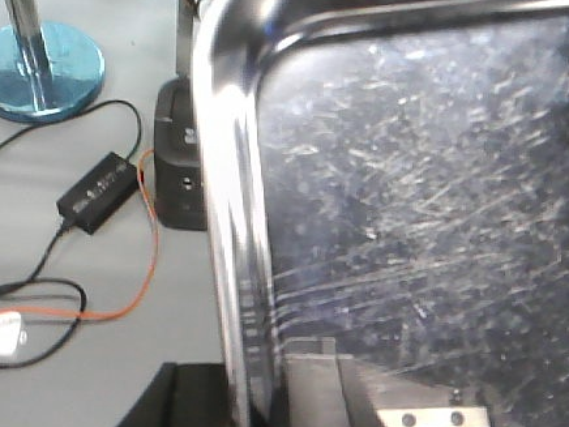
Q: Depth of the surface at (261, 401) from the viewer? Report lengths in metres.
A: That's 0.12 metres.
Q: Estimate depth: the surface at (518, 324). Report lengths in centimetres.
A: 17 centimetres from the camera.
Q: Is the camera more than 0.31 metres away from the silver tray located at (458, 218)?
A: no
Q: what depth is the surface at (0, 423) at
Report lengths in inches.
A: Its depth is about 43 inches.
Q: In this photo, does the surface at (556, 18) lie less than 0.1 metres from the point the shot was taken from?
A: no
